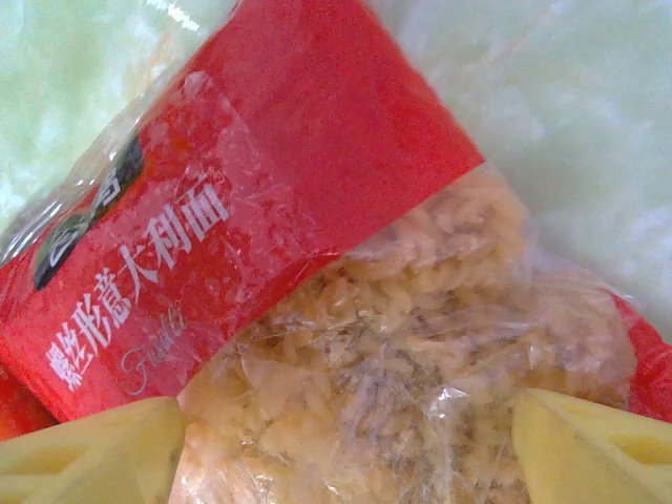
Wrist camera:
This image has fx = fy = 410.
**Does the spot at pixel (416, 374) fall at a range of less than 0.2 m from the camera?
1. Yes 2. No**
1

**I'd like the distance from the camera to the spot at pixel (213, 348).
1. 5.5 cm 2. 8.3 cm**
2

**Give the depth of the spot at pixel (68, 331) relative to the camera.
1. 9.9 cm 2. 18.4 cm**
1

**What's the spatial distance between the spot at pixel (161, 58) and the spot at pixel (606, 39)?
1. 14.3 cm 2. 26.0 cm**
1

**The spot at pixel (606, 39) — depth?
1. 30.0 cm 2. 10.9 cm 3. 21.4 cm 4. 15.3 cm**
2

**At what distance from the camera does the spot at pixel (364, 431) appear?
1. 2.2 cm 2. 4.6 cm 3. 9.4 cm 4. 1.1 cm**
3

